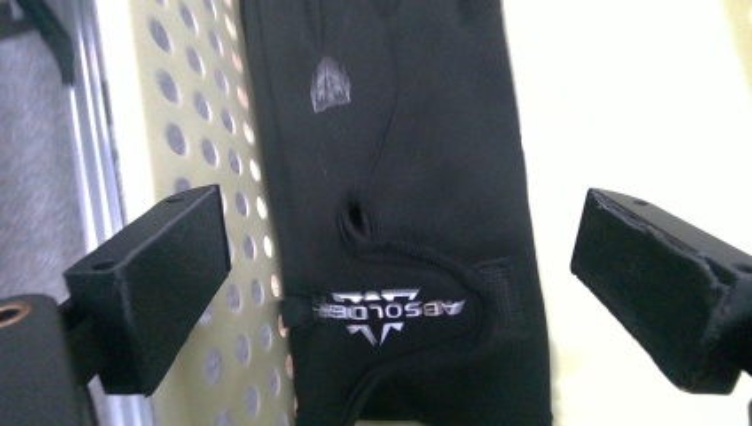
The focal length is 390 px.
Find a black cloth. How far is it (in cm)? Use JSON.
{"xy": [414, 315], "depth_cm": 12.8}
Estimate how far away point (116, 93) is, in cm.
9.6
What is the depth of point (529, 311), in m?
0.131
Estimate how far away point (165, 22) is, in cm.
11.4
